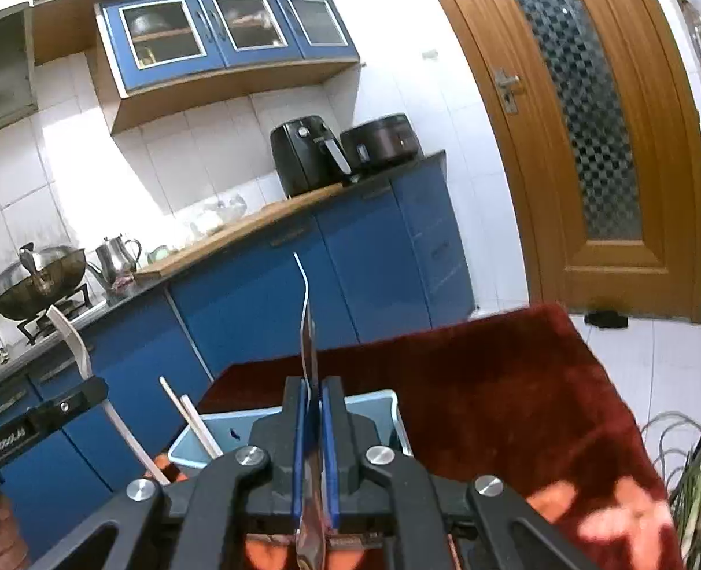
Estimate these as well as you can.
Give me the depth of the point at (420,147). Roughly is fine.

About 1498 millimetres.

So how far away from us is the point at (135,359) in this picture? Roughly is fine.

About 658 millimetres.

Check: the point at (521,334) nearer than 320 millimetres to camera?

Nope.

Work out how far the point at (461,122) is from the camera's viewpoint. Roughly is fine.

About 1326 millimetres.

